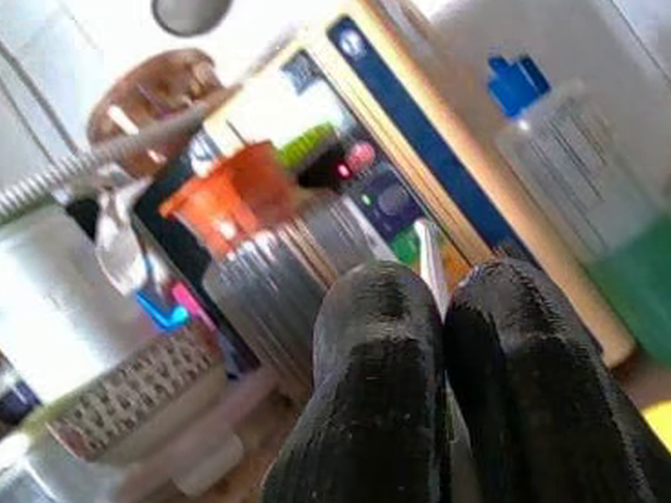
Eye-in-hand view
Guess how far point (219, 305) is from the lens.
16.2 inches.

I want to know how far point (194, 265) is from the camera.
20.3 inches.

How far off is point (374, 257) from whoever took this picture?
17.6 inches.

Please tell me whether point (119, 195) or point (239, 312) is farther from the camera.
Point (119, 195).

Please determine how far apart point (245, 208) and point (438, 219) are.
4.4 inches.

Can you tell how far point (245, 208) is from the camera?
16.0 inches.

